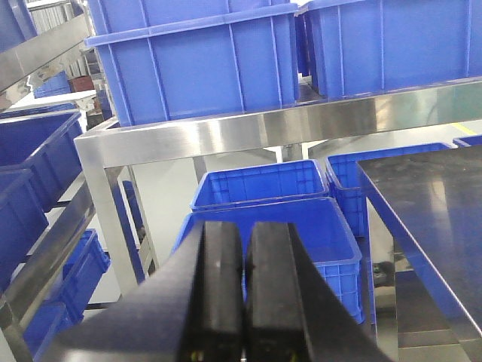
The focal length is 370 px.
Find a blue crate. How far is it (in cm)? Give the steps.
Location: (231, 60)
Endpoints: (109, 84), (295, 53)
Span in the image = √((295 − 109)² + (84 − 53)²) = 189 px
Actual span ≈ 31.9 cm
Depth = focal length × actual span / span in the image = 370 × 31.9 / 189 = 62.4 cm
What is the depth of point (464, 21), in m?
0.591
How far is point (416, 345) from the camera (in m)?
0.757
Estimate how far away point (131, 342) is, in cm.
6.0
